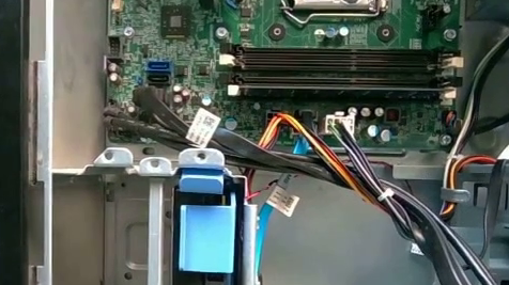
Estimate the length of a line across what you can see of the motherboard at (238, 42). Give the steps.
Real size ≈ 24.1 cm
Edge pixels: (109, 42), (458, 42)
Apparent size = 458 - 109 = 349 px
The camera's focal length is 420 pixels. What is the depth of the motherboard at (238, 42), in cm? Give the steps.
Distance from the camera = focal length * real size / apparent size = 420 * 24.1 / 349 = 29.0 cm
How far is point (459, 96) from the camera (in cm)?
29.5
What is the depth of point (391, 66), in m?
0.29
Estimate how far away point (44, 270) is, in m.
0.16
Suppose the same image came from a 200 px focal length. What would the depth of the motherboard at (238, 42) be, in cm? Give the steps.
Distance from the camera = focal length * real size / apparent size = 200 * 24.1 / 349 = 13.8 cm
